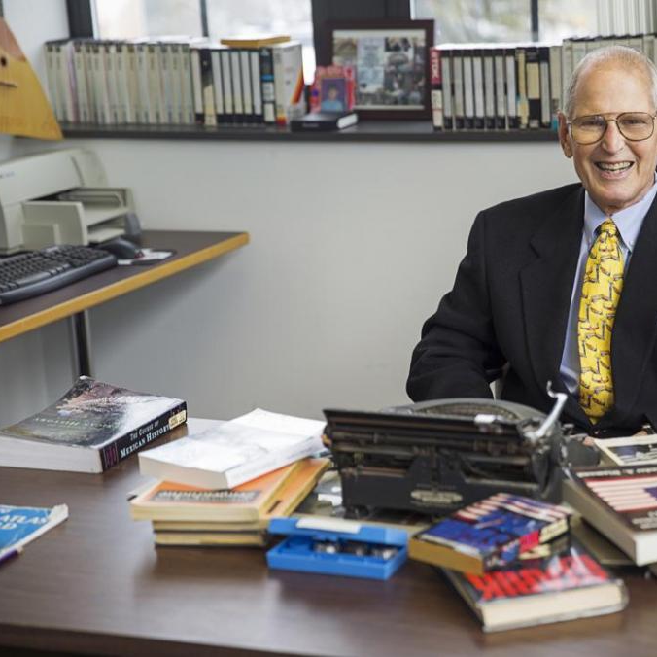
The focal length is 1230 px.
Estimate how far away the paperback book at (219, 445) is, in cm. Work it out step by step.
Endpoints: (157, 480), (322, 421)
Real span ≈ 24.5 cm
Apparent span = √((322 − 157)² + (480 − 421)²) = 175 px
Depth = focal length × real span ÷ apparent span = 1230 × 24.5 ÷ 175 = 172.2 cm
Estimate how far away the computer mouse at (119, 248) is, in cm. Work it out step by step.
Endpoints: (93, 245), (139, 255)
Real span ≈ 12.8 cm
Apparent span = √((139 − 93)² + (255 − 245)²) = 47 px
Depth = focal length × real span ÷ apparent span = 1230 × 12.8 ÷ 47 = 335.0 cm
